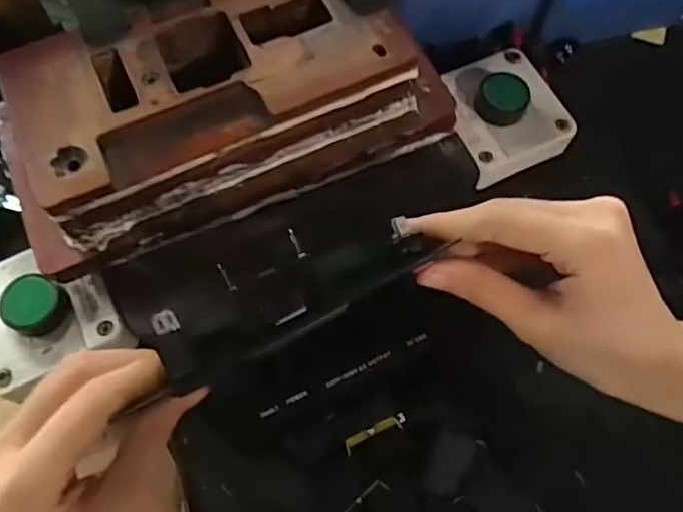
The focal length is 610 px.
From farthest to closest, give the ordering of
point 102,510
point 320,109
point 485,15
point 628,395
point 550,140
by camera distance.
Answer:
point 485,15
point 550,140
point 320,109
point 628,395
point 102,510

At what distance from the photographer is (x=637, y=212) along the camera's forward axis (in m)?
0.37

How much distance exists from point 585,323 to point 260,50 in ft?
0.62

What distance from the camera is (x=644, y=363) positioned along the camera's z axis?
9.67 inches

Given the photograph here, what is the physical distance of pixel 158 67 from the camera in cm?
28.0

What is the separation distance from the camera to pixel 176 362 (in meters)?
0.22

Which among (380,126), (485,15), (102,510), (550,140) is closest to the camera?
(102,510)

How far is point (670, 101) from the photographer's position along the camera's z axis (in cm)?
41.2

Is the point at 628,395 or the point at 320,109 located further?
the point at 320,109

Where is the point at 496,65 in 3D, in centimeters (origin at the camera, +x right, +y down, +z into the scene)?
(9.3, -11.3, 35.9)

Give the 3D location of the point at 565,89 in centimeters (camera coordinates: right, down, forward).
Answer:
(15.3, -11.3, 41.0)

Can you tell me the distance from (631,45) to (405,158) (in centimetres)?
23.0

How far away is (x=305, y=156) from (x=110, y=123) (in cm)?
9.0

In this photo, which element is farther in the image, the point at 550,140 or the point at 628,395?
the point at 550,140

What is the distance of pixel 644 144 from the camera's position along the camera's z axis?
391mm

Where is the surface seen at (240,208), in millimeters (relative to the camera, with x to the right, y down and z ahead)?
(-49, -23, 298)

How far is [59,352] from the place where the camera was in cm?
29.7

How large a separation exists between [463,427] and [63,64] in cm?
26.3

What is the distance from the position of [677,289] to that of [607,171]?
0.09 m

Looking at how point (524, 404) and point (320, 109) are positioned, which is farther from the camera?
point (524, 404)

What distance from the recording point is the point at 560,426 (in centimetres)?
31.9

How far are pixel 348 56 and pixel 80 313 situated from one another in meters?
0.18

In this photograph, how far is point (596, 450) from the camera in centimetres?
31.7
